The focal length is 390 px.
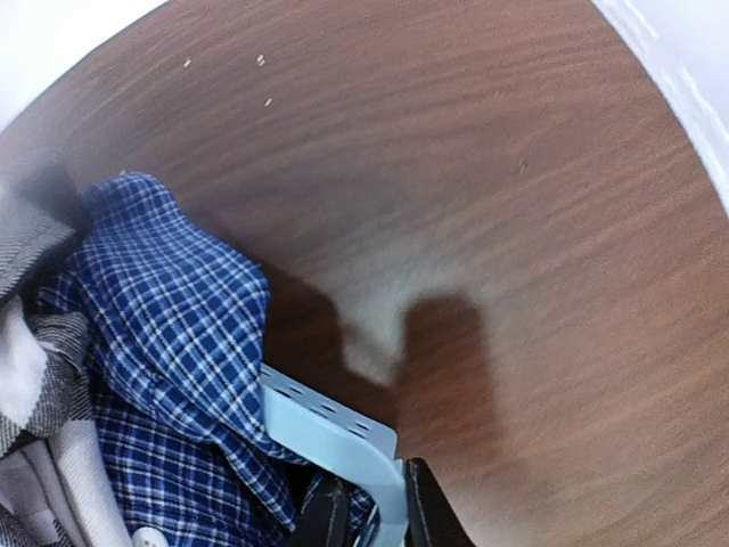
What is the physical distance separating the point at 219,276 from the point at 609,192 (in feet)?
0.575

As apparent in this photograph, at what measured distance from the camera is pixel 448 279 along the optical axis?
165 millimetres

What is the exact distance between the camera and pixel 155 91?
212 mm

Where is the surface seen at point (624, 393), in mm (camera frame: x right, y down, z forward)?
(117, 56, 145)

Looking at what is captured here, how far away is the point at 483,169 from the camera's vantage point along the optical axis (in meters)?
0.172

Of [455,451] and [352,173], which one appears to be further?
[352,173]

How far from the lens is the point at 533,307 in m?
0.158

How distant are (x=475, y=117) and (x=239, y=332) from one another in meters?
0.147

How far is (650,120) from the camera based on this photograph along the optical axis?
164 millimetres

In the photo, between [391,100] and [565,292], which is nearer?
[565,292]

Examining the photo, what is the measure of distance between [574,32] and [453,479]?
0.251m

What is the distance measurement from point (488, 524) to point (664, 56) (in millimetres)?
289

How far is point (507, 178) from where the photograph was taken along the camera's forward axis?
0.556 ft

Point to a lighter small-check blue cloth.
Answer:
(172, 296)

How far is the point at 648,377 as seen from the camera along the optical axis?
14.4 cm

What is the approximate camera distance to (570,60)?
0.175 metres

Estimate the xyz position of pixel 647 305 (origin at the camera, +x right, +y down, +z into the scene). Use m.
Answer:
(0.131, 0.016, 0.150)

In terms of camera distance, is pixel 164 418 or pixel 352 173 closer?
pixel 164 418
